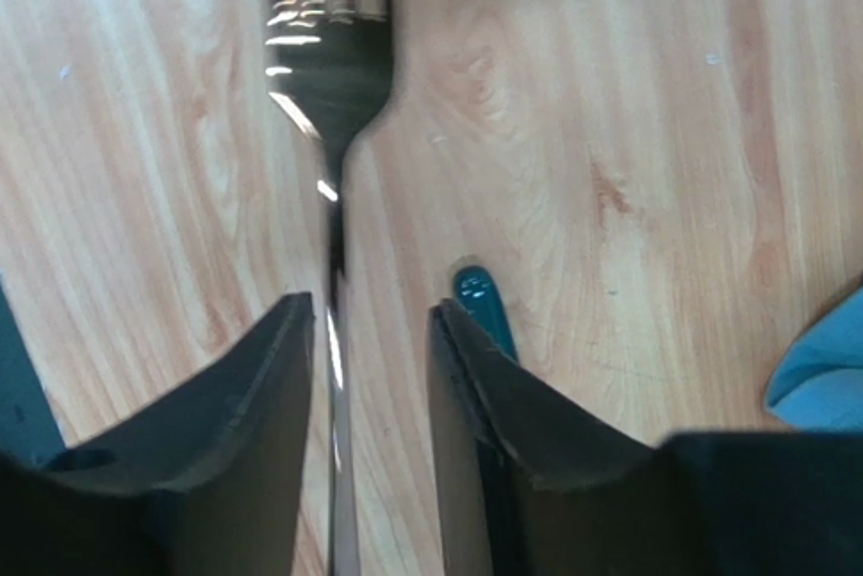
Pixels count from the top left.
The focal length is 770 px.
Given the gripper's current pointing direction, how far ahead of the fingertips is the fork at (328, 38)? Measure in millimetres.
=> 116 mm.
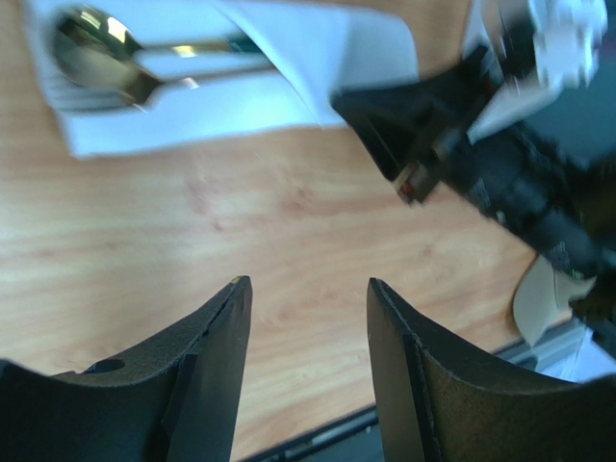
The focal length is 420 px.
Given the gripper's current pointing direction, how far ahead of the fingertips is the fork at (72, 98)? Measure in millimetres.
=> 117 mm.
